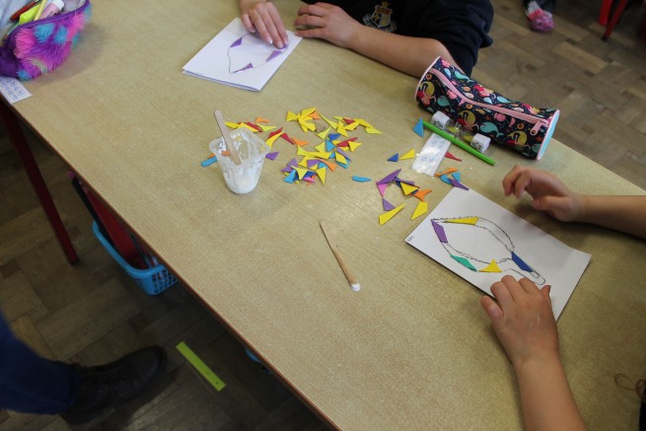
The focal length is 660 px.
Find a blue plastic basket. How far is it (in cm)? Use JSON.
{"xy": [139, 276], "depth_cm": 135.7}
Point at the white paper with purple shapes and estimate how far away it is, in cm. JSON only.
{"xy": [239, 58], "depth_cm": 118.9}
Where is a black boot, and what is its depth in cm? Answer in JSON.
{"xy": [115, 383], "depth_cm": 129.3}
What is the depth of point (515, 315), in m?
0.883
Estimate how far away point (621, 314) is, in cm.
92.2
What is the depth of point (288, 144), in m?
1.062
